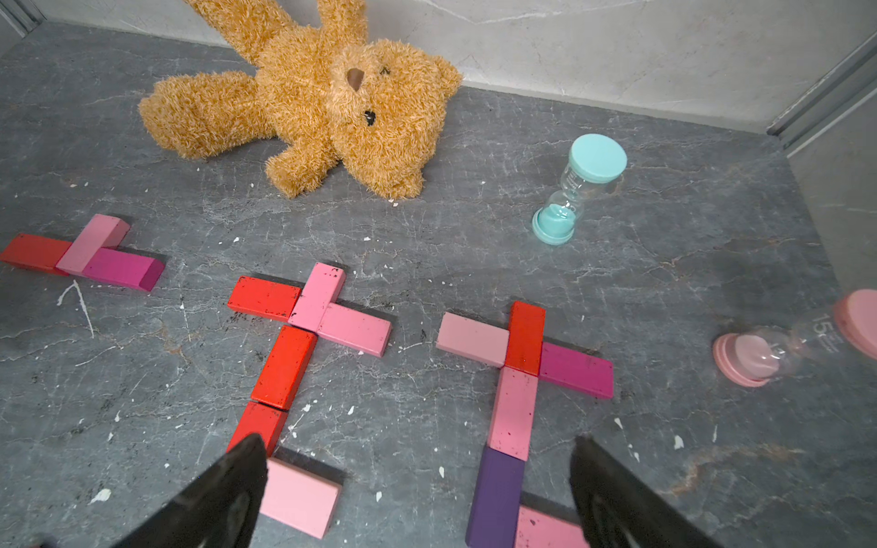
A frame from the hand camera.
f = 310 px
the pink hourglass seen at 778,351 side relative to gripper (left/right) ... right
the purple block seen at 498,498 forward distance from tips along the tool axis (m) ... 0.068
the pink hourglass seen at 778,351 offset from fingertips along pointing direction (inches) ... 5.3
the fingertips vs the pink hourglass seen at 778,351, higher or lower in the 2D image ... lower
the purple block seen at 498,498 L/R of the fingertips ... right
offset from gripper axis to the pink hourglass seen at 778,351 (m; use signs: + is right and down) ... [0.283, 0.073]
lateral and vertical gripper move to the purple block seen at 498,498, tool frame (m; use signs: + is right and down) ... [0.054, 0.145]
